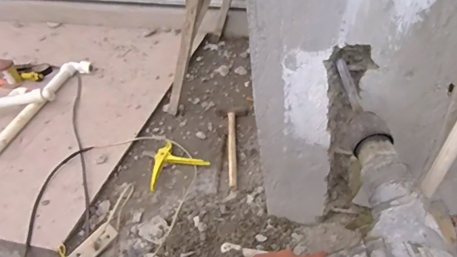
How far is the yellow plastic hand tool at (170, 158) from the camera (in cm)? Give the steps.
Edge pixels: (149, 189), (209, 161)
True size across the view: about 18.1 cm
Size in the image = sqrt((209 - 149)^2 + (189 - 161)^2) = 66 px
Focal length: about 390 px
Distance from the camera = focal length * true size / size in the image = 390 * 18.1 / 66 = 107.0 cm
